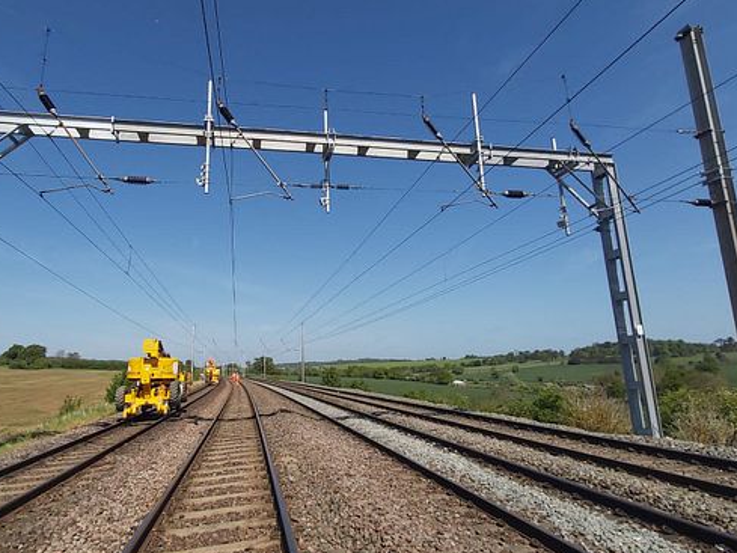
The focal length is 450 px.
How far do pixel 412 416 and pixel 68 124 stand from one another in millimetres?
16152

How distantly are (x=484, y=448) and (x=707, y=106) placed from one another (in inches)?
422

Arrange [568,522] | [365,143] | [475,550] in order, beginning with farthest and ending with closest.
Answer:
1. [365,143]
2. [568,522]
3. [475,550]

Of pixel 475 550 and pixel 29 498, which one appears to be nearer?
pixel 475 550

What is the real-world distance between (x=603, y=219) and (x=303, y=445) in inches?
458

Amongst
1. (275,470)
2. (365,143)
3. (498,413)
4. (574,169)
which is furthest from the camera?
(498,413)

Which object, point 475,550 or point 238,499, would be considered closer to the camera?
point 475,550

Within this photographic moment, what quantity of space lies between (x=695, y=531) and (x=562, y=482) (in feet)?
6.76

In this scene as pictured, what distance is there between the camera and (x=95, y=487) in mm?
7444

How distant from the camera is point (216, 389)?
48.3 metres

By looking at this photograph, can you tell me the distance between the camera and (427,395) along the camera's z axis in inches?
1352

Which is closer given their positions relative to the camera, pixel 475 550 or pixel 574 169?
pixel 475 550

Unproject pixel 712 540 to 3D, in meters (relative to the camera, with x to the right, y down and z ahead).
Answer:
(3.81, 3.02, 5.88)

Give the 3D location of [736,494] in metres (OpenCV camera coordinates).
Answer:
(5.33, 3.27, 7.74)

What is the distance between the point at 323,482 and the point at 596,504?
4231 mm

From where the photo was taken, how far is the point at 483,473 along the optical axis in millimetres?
8910

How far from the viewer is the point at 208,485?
7.73 m

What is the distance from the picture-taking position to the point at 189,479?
8.10 meters

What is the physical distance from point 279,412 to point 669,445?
1481 centimetres

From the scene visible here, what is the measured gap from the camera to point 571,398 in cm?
2058

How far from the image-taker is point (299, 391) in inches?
1686

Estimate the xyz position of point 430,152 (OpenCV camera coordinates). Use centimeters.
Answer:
(162, -365, 1364)

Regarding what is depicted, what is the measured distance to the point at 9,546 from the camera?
4.93 m
